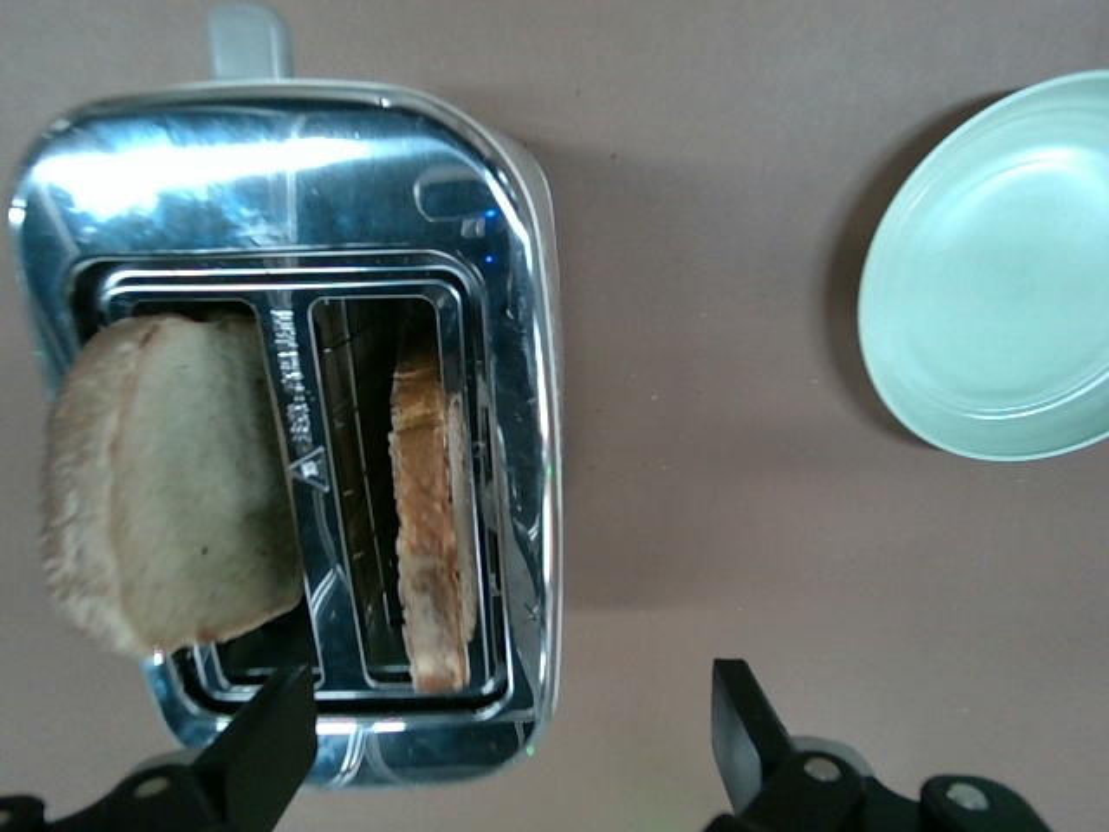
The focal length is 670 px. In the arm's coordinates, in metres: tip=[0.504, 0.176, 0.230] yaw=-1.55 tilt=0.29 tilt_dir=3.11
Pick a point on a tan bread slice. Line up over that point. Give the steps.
Tan bread slice: at (170, 553)
Spot straight below the gripper: (530, 541)
Error right in the picture ≈ -0.101 m
Error up in the picture ≈ 0.016 m
Picture right, in the arm's axes = (cos(yaw), sin(yaw)) = (cos(-1.55), sin(-1.55)) = (0.021, -1.000)
Picture up, in the arm's axes = (-sin(yaw), cos(yaw)) = (1.000, 0.021)
Move = error right × picture right + error up × picture up = -0.101 × (0.021, -1.000) + 0.016 × (1.000, 0.021) = (0.014, 0.101) m
New position = tip + move = (0.504, 0.176) + (0.014, 0.101) = (0.518, 0.277) m
Distance to move = √(0.014² + 0.101²) = 0.102 m
Lined up to begin with (within 0.02 m)? 0.102 ≥ 0.02, so no
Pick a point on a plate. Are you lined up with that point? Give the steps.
Plate: at (983, 295)
Spot straight below the gripper: (530, 541)
Error right in the picture ≈ 0.239 m
Error up in the picture ≈ 0.045 m
Picture right, in the arm's axes = (cos(yaw), sin(yaw)) = (cos(-1.55), sin(-1.55)) = (0.021, -1.000)
Picture up, in the arm's axes = (-sin(yaw), cos(yaw)) = (1.000, 0.021)
Move = error right × picture right + error up × picture up = 0.239 × (0.021, -1.000) + 0.045 × (1.000, 0.021) = (0.050, -0.238) m
New position = tip + move = (0.504, 0.176) + (0.050, -0.238) = (0.554, -0.062) m
Distance to move = √(0.050² + (-0.238)²) = 0.243 m
Lined up (within 0.02 m)? 0.243 ≥ 0.02, so no
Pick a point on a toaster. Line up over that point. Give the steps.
Toaster: at (324, 208)
Spot straight below the gripper: (530, 541)
Error right in the picture ≈ -0.052 m
Error up in the picture ≈ 0.107 m
Picture right, in the arm's axes = (cos(yaw), sin(yaw)) = (cos(-1.55), sin(-1.55)) = (0.021, -1.000)
Picture up, in the arm's axes = (-sin(yaw), cos(yaw)) = (1.000, 0.021)
Move = error right × picture right + error up × picture up = -0.052 × (0.021, -1.000) + 0.107 × (1.000, 0.021) = (0.106, 0.054) m
New position = tip + move = (0.504, 0.176) + (0.106, 0.054) = (0.610, 0.230) m
Distance to move = √(0.106² + 0.054²) = 0.119 m
Lined up to begin with (within 0.02 m)? 0.119 ≥ 0.02, so no
